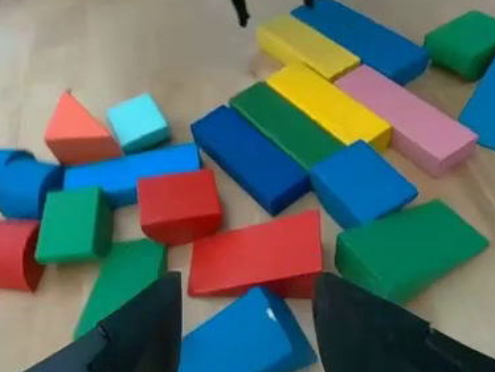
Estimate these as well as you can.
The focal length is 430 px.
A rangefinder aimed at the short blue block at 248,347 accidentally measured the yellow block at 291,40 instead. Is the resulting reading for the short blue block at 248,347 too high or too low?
too high

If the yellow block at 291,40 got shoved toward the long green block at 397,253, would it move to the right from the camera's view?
yes

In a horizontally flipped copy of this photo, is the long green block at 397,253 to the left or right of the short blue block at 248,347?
left

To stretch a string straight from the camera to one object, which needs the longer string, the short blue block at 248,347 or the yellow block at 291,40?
the yellow block

